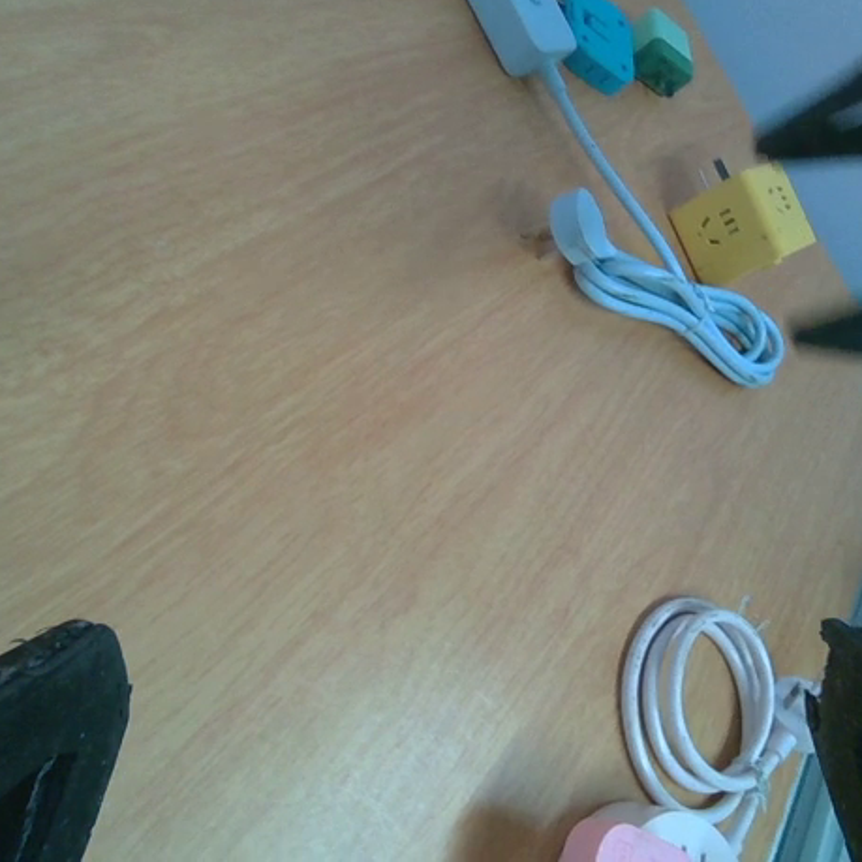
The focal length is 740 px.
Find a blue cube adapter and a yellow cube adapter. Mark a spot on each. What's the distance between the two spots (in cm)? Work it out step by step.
Blue cube adapter: pixel (596, 32), depth ~ 46.7 cm
Yellow cube adapter: pixel (742, 224), depth ~ 45.3 cm
Gap in the image plane ~ 15.4 cm
Depth gap = 46.7 - 45.3 = 1.4 cm
Total distance = sqrt(gap in the image plane**2 + depth gap**2) = sqrt(15.4**2 + 1.4**2) = 15.5 cm
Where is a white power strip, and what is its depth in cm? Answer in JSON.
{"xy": [515, 8], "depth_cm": 40.0}
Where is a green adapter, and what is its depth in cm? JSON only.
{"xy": [661, 49], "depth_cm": 49.9}
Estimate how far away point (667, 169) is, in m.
0.505
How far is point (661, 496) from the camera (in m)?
0.398
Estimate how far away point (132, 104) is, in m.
0.272
